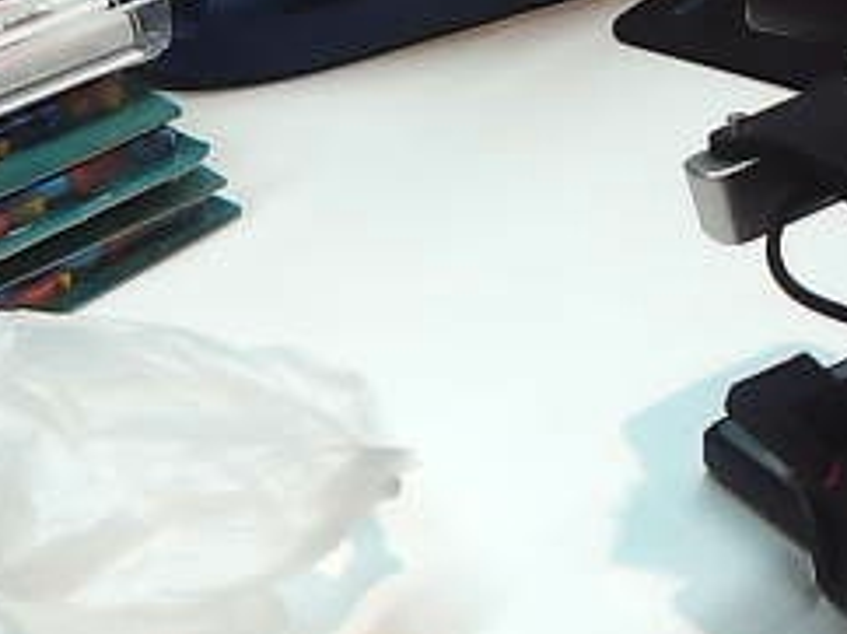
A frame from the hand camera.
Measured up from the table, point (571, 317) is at 0.0 cm.
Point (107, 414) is 5.4 cm above the table.
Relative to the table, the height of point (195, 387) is 5.3 cm.
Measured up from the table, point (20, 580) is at 6.4 cm.
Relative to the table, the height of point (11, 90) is 6.1 cm.
